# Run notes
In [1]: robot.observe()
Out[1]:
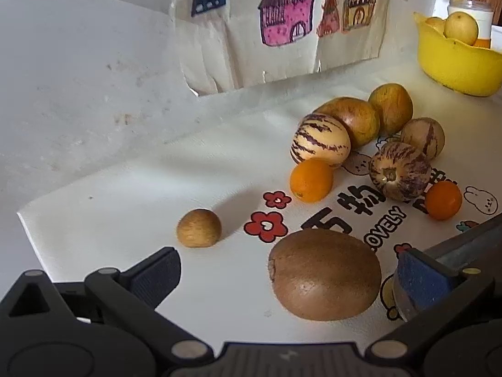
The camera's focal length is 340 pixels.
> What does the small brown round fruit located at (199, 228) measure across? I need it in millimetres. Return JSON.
{"answer_mm": 31}
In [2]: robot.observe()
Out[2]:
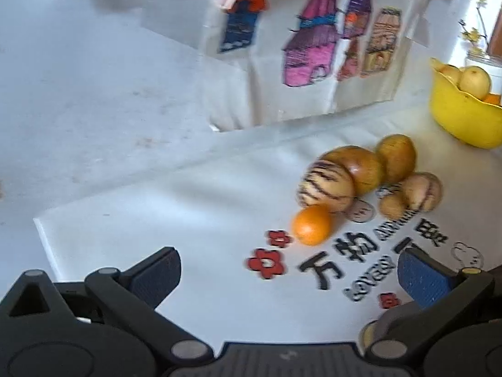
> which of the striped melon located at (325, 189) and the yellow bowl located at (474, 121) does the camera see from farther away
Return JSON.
{"answer": "yellow bowl"}
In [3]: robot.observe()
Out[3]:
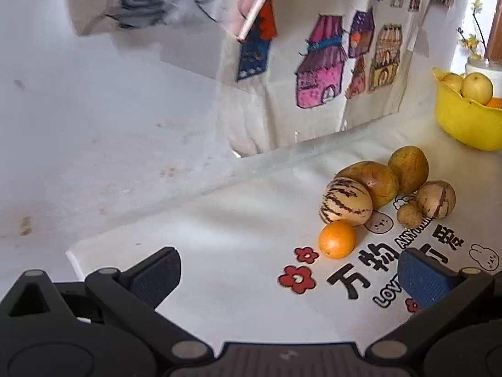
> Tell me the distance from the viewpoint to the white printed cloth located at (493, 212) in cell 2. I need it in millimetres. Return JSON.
{"answer_mm": 402}
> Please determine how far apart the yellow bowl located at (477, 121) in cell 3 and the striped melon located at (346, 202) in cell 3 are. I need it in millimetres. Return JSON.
{"answer_mm": 349}
